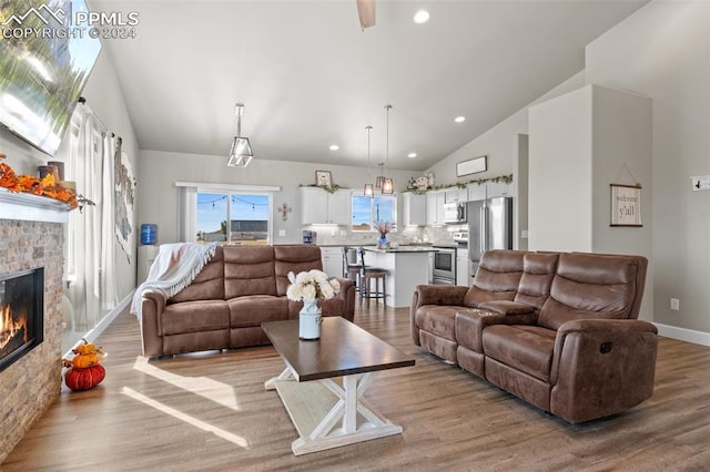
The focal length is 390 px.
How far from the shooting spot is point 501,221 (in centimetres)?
661

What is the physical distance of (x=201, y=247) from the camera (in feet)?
14.0

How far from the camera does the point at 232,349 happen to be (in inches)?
150

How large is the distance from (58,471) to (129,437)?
349 millimetres

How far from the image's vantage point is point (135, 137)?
273 inches

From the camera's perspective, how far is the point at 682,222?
4.44m

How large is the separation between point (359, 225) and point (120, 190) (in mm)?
5195

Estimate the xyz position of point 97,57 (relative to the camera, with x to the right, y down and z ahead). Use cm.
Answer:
(-251, -174, 376)

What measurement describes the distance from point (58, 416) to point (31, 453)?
445 mm

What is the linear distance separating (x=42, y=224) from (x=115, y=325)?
285cm

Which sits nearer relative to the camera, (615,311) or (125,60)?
(615,311)

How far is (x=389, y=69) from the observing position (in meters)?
5.46

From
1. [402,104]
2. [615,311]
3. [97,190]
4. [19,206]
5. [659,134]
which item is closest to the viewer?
[19,206]

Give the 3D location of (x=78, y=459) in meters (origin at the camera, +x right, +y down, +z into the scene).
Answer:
(-1.41, 1.14, 1.96)

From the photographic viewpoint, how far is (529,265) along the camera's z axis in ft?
11.4

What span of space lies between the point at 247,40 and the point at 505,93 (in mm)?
4181

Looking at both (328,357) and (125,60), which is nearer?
(328,357)

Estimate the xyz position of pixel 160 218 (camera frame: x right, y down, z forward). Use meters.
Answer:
(-3.82, -0.34, 7.57)

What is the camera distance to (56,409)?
249cm

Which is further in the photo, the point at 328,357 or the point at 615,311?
the point at 615,311

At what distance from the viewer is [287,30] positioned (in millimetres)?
4562

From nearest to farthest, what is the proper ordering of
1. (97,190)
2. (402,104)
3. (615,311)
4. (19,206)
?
1. (19,206)
2. (615,311)
3. (97,190)
4. (402,104)

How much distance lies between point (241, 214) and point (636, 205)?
6.88 m
